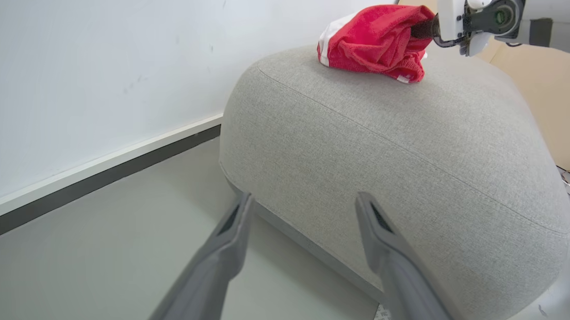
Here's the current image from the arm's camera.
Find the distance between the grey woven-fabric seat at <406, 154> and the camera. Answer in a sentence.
The camera is 31.8 cm from the grey woven-fabric seat at <406, 154>.
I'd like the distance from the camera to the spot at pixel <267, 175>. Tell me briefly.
Depth: 42.5 cm.
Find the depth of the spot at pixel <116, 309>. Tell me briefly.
37.4 cm from the camera.
